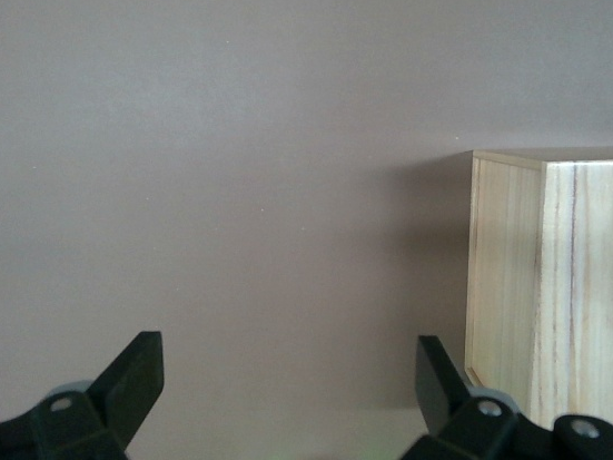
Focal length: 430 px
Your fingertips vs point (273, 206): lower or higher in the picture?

lower

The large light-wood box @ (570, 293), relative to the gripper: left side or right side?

right

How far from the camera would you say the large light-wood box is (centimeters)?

43.5

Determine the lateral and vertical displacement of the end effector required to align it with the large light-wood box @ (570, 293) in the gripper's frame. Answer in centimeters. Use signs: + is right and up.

[26.7, -5.9]

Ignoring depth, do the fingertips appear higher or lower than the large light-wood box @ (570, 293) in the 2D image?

lower

